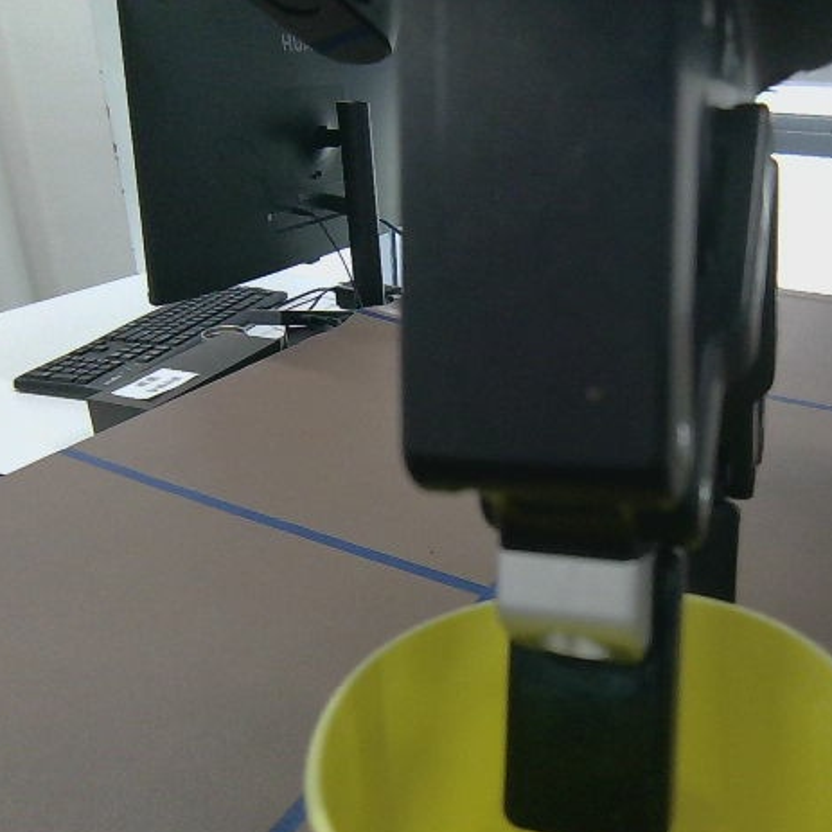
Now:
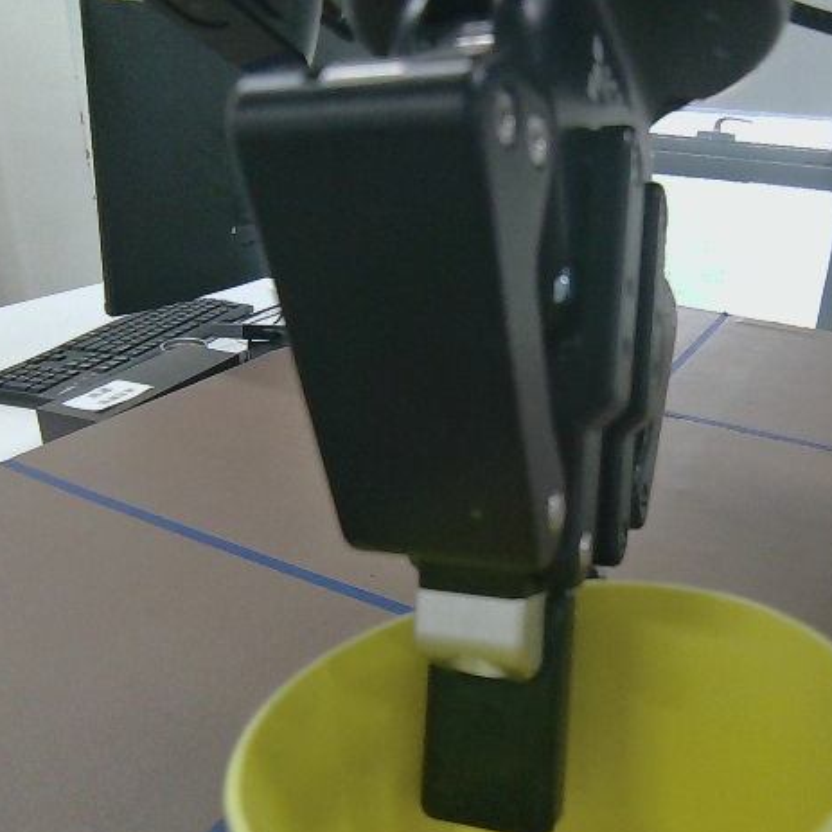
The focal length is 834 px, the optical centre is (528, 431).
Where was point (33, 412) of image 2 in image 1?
[83, 403]
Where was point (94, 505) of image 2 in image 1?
[153, 491]
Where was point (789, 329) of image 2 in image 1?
[827, 299]
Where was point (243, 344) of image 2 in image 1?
[281, 330]
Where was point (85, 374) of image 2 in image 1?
[128, 364]
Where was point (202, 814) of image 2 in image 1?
[285, 786]
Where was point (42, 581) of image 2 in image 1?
[110, 565]
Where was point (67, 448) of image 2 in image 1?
[121, 435]
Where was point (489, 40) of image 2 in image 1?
out of view
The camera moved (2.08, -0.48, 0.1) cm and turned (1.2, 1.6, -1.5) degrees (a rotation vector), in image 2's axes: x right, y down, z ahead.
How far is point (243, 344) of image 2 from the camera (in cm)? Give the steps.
In image 1: (281, 330)
Lens distortion: small
With the camera's turn undone = (281, 330) rotated by (-1.2, -1.6, 1.5) degrees = (259, 340)
Parallax in x = 259 - 243 = 16 px
Pixels from centre = 259 - 528 = -269 px
Depth = (focal length · move right - pixels from centre · move ahead) / parallax = (834 · 2.08 - (-269) · 0.1) / 16 = (1734.72 - (-26.9)) / 16 = 1761.62 / 16 = 110.1 cm
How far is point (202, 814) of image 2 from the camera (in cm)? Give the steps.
In image 1: (285, 786)
Lens distortion: small
With the camera's turn undone = (285, 786) rotated by (-1.2, -1.6, 1.5) degrees = (248, 803)
Parallax in x = 248 - 202 = 46 px
Pixels from centre = 248 - 528 = -280 px
Depth = (focal length · move right - pixels from centre · move ahead) / parallax = (834 · 2.08 - (-280) · 0.1) / 46 = (1734.72 - (-28)) / 46 = 1762.72 / 46 = 38.3 cm
